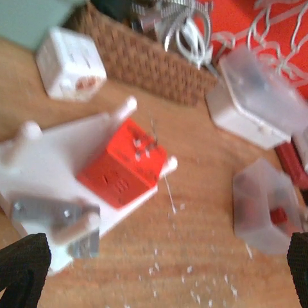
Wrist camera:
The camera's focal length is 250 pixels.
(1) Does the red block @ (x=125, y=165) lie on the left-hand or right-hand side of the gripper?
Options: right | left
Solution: left
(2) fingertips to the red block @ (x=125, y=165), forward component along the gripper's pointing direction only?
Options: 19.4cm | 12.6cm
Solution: 12.6cm
